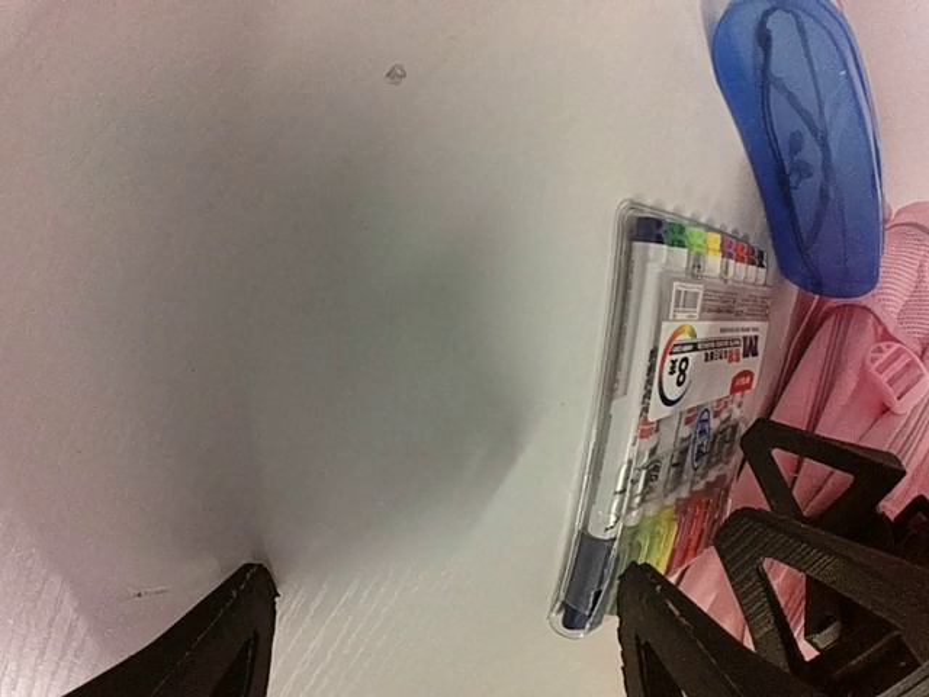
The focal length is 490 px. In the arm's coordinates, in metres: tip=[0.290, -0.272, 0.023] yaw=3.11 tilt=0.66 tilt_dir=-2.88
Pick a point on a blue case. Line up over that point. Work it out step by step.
Blue case: pixel (791, 79)
Spot straight below the gripper: (391, 531)
Offset right in the image ≈ 0.148 m
Offset up in the image ≈ 0.131 m
Image right, in the arm's axes = (cos(yaw), sin(yaw)) = (cos(3.11), sin(3.11)) = (-1.000, 0.032)
Image up, in the arm's axes = (-sin(yaw), cos(yaw)) = (-0.032, -1.000)
Move = offset right × image right + offset up × image up = 0.148 × (-1.000, 0.032) + 0.131 × (-0.032, -1.000) = (-0.152, -0.126) m
Goal = tip + move = (0.290, -0.272) + (-0.152, -0.126) = (0.138, -0.398) m
Length of the move = √((-0.152)² + (-0.126)²) = 0.197 m
Lined up already (within 0.02 m)? 0.197 ≥ 0.02, so no
